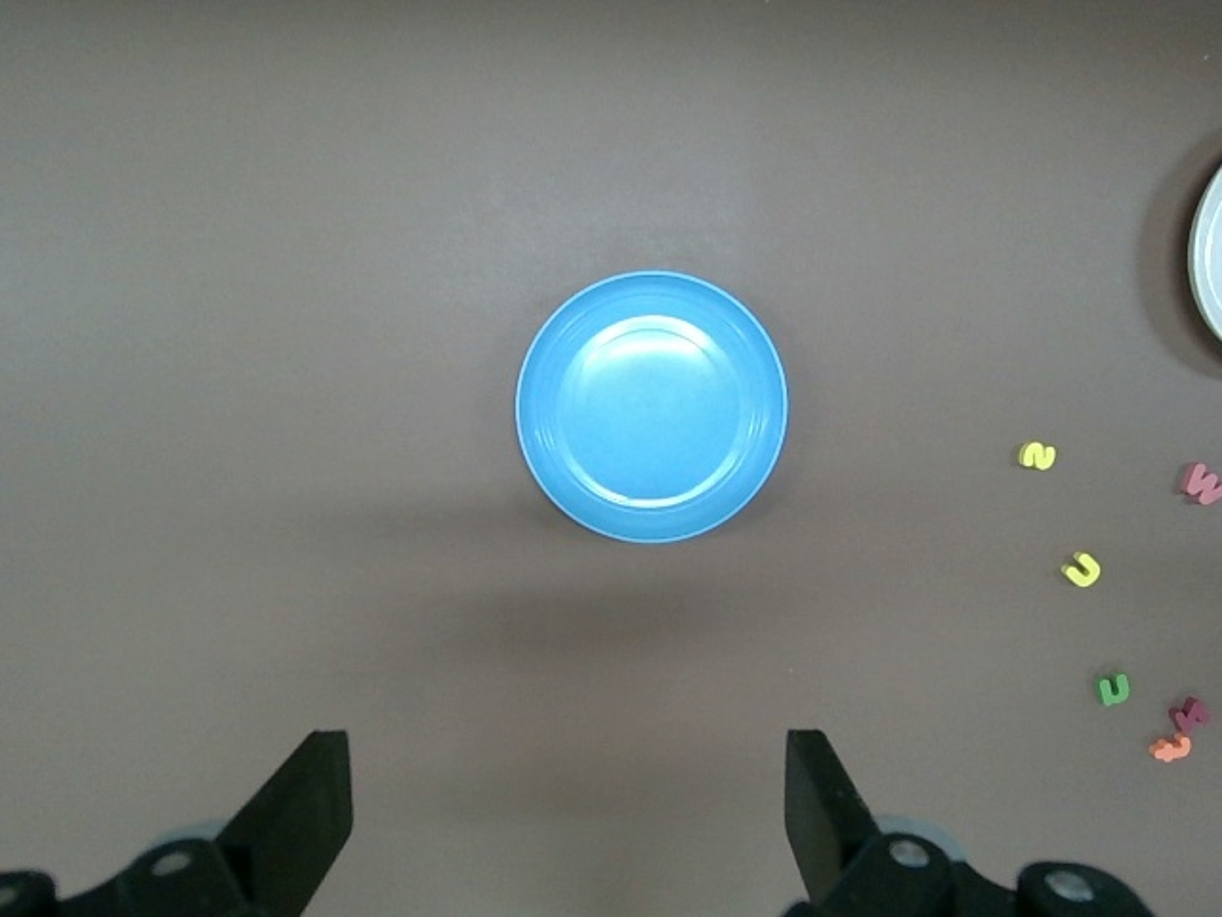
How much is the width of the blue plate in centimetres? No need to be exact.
20 cm
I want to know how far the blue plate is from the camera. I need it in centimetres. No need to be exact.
55 cm
